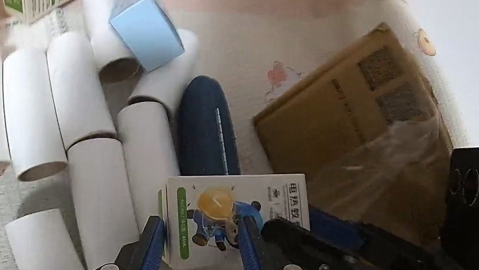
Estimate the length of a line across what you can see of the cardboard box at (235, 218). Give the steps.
Physical size ~ 4.1 cm
Edges: (235, 175), (236, 255)
Size in the image = sqrt((236 - 235)**2 + (255 - 175)**2) = 80 px
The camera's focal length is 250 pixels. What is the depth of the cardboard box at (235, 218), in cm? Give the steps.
Distance = focal length * physical size / size in the image = 250 * 4.1 / 80 = 12.8 cm
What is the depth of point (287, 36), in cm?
41.5
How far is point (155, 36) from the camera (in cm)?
17.9
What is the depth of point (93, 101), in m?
0.167
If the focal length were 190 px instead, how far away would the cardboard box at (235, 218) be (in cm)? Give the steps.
Distance = focal length * physical size / size in the image = 190 * 4.1 / 80 = 9.7 cm
